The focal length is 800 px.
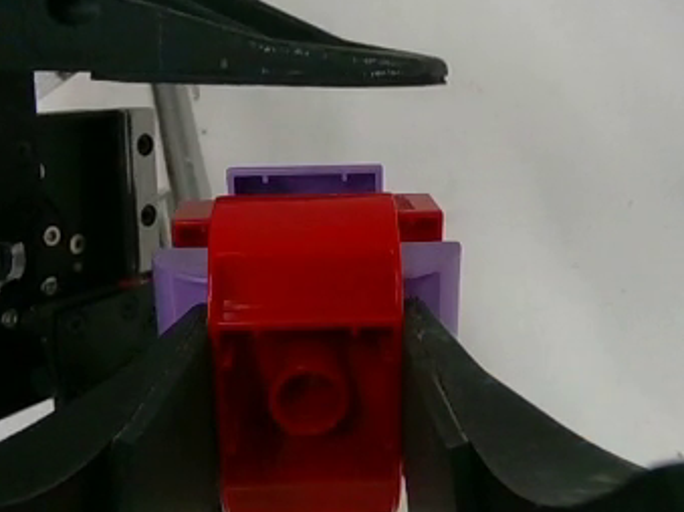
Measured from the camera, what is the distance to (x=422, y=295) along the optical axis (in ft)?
0.499

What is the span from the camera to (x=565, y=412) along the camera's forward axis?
41.1cm

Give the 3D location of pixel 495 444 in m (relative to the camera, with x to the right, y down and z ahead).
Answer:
(0.016, 0.019, 0.082)

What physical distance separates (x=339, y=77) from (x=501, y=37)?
1.240ft

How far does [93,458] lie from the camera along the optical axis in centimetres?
7.8

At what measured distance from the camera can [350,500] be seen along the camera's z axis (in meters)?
0.139

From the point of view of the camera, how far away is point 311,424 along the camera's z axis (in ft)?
0.431

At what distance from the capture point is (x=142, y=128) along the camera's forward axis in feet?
0.717

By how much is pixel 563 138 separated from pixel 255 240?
37.3 cm

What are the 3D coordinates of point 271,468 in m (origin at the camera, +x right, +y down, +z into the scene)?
(-0.012, 0.036, 0.136)

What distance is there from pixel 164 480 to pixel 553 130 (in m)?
0.417

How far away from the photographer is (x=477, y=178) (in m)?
0.488

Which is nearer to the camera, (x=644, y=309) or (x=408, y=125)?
(x=644, y=309)

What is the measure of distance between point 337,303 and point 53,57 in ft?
0.256

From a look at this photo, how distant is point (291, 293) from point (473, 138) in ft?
1.277

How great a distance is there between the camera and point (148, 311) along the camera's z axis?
22.0 centimetres

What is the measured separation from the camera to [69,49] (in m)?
0.157

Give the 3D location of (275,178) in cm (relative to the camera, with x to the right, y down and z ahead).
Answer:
(-1.4, -1.6, 16.4)

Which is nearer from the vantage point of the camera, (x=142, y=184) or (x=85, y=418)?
(x=85, y=418)

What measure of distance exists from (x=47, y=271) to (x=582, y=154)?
339 millimetres

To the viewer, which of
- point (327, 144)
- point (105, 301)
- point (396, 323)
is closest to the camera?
point (396, 323)

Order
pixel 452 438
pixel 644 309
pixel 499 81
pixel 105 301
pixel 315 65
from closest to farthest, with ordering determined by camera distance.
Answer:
pixel 452 438
pixel 315 65
pixel 105 301
pixel 644 309
pixel 499 81

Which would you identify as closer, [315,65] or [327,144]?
[315,65]
